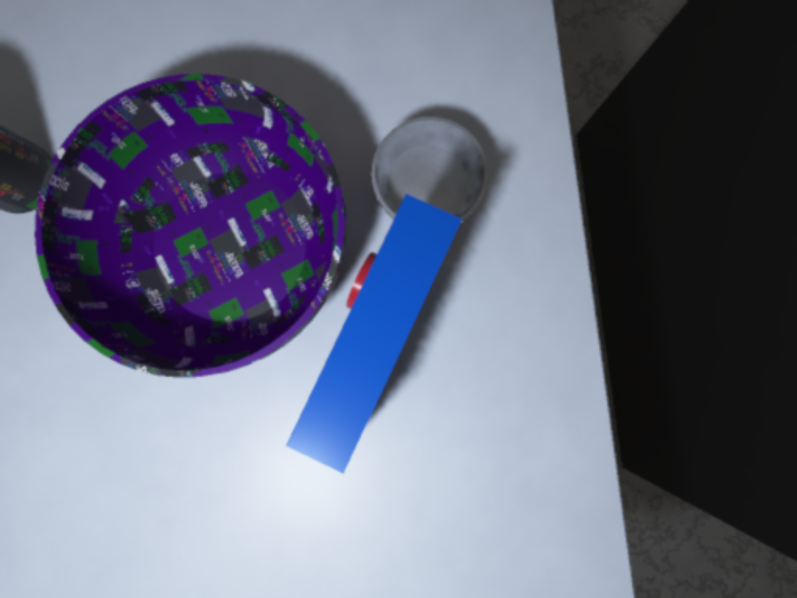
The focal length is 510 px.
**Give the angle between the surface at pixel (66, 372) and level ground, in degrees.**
0

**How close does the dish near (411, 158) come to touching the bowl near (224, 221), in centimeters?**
3

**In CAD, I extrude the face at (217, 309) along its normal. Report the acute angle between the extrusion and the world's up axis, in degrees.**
0

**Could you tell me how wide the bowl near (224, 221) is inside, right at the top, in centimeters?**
21

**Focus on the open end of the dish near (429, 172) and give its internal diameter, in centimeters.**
9

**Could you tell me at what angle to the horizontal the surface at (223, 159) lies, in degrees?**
43

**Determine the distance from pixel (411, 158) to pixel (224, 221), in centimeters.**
18

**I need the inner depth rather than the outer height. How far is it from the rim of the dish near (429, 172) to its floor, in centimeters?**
3

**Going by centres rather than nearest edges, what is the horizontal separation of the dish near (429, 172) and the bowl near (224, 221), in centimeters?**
18

